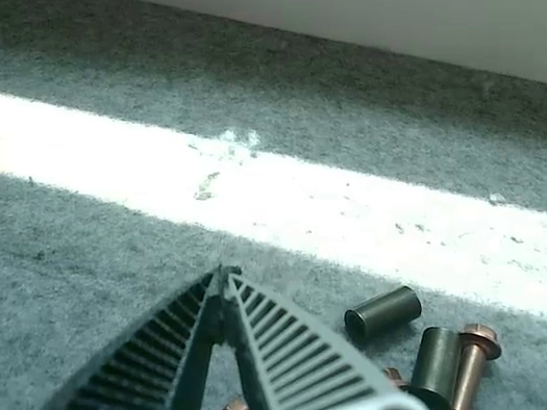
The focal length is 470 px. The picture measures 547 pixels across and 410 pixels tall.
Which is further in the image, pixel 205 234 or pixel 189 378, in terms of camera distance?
pixel 205 234

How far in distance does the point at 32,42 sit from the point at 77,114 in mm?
104

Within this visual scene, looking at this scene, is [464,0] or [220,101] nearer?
[220,101]

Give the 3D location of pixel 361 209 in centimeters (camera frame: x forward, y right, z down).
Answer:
(29.3, 5.4, 0.3)

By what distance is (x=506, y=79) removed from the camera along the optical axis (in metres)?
0.430

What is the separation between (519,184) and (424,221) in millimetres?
88

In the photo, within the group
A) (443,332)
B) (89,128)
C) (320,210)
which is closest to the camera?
(443,332)

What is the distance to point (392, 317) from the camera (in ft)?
0.746

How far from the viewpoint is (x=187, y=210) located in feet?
0.890

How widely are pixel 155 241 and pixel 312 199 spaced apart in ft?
0.327

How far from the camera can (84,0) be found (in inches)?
16.77

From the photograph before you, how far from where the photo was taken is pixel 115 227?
10.05 inches

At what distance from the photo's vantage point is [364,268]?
0.859 ft

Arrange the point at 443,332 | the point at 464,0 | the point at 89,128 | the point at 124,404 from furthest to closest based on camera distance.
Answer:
the point at 464,0 > the point at 89,128 > the point at 443,332 > the point at 124,404

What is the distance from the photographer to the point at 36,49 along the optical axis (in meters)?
0.363

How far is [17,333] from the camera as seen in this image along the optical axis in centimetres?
20.7

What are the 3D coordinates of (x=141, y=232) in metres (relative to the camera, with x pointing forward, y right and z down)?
(0.255, -0.073, 0.015)

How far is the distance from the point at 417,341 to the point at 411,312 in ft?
0.054

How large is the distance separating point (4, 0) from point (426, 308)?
0.425m

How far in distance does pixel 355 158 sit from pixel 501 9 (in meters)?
0.199

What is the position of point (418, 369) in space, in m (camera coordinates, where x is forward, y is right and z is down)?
(0.214, 0.065, 0.074)

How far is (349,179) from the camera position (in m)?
0.310

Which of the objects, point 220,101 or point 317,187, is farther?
point 220,101
